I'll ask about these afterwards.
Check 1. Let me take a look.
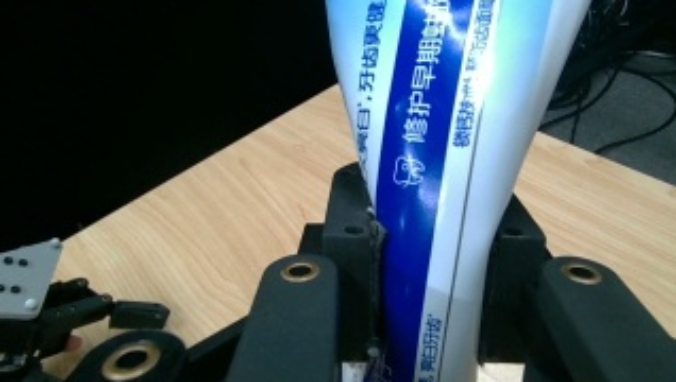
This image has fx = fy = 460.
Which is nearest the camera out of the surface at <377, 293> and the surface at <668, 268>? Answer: Going with the surface at <377, 293>.
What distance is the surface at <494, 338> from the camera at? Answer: Roughly 8.0 centimetres from the viewpoint.
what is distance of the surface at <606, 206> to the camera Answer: It's 38.2 centimetres away.
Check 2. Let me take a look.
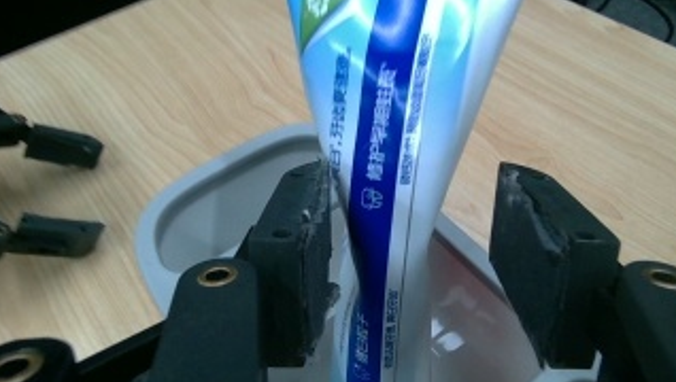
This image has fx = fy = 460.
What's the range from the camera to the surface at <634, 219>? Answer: That's 25.3 centimetres.
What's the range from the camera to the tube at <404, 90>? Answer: Close to 9.3 centimetres.
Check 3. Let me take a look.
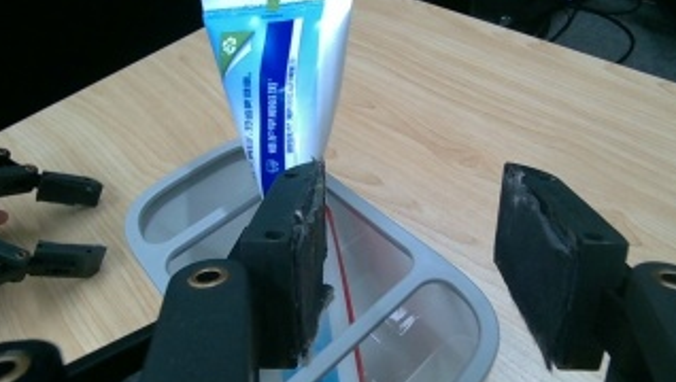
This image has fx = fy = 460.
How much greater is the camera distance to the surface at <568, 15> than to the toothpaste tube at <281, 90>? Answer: Estimated 150.7 centimetres.
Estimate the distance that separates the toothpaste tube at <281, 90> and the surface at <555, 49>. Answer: Best guess: 36.4 centimetres.
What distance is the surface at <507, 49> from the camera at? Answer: Around 43.1 centimetres.
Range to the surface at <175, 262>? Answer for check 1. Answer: Depth: 43.0 centimetres.
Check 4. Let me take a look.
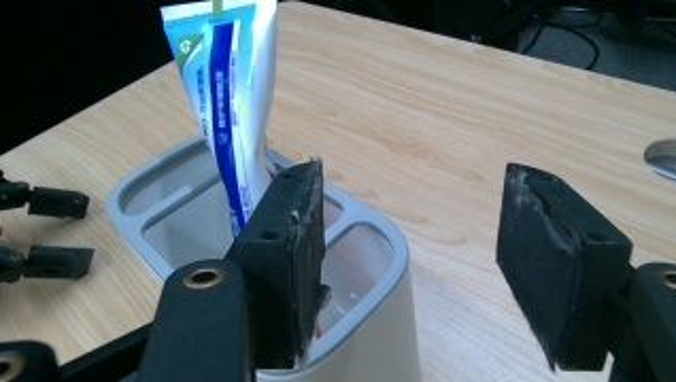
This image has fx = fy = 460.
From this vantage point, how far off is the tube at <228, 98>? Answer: Somewhere near 19.0 centimetres.
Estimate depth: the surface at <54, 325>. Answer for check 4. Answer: Approximately 33.1 centimetres.
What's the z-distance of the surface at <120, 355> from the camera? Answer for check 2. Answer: The depth is 6.9 centimetres.
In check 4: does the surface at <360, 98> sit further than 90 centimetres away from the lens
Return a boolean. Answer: false
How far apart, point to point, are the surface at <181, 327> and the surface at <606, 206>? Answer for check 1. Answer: Looks like 36.9 centimetres.
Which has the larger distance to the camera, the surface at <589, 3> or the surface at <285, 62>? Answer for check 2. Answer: I'd go with the surface at <589, 3>.
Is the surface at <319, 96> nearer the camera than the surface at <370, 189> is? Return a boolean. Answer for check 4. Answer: false
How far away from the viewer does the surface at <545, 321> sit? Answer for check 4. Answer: I'd estimate 8.1 centimetres.
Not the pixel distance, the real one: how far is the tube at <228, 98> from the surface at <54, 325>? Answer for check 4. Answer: The distance is about 24.3 centimetres.
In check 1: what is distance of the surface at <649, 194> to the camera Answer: The camera is 38.2 centimetres from the surface at <649, 194>.
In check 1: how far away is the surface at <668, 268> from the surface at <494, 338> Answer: About 33.4 centimetres apart.
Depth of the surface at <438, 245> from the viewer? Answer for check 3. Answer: Depth: 29.5 centimetres.
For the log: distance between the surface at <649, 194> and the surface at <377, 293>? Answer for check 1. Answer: Looks like 40.0 centimetres.
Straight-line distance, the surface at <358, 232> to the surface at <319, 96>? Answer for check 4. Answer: They're about 30.6 centimetres apart.
